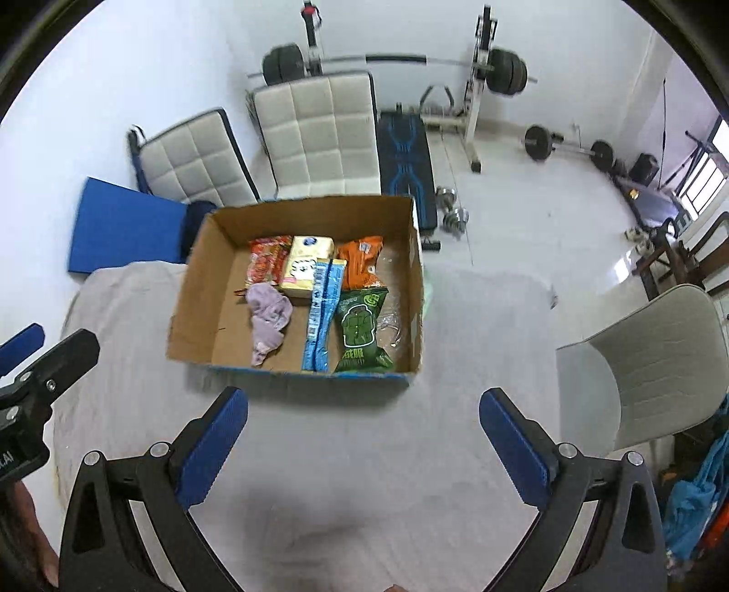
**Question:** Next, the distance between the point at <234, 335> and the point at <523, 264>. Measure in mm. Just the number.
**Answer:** 1346

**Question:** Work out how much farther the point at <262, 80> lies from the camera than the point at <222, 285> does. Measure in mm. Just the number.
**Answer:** 856

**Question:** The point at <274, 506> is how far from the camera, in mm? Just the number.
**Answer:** 334

